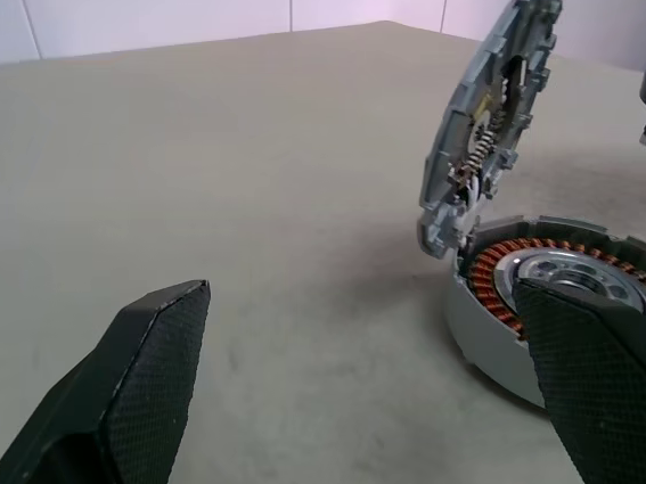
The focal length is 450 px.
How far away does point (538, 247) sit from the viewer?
0.514 feet

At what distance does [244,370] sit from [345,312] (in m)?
0.041

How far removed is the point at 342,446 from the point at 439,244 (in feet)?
0.203

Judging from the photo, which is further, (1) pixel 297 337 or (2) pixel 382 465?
(1) pixel 297 337

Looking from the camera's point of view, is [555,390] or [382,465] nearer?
[555,390]

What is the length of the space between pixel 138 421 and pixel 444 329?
111 millimetres

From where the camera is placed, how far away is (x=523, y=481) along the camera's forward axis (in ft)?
0.341

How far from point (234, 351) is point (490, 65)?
0.107 meters

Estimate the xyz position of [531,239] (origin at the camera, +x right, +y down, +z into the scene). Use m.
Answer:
(0.076, -0.001, 0.164)

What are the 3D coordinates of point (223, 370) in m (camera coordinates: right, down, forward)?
(-0.030, 0.039, 0.133)

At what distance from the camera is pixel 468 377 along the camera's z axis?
0.133 metres

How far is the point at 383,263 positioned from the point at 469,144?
6.6 centimetres

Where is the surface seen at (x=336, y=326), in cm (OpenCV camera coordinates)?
(0.5, 2.9, 15.0)

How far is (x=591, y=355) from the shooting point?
0.073m

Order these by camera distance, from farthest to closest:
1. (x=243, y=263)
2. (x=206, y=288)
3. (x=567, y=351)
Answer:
(x=243, y=263), (x=206, y=288), (x=567, y=351)

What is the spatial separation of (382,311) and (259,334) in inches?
1.71

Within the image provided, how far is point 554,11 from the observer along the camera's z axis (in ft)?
0.396

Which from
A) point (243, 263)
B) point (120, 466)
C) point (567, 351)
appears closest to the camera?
point (120, 466)

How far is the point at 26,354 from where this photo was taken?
13.4 cm

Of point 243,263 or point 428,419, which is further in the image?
point 243,263

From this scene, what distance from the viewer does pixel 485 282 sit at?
5.55 inches

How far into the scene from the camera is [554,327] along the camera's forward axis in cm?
8.4

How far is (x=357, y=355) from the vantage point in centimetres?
13.9
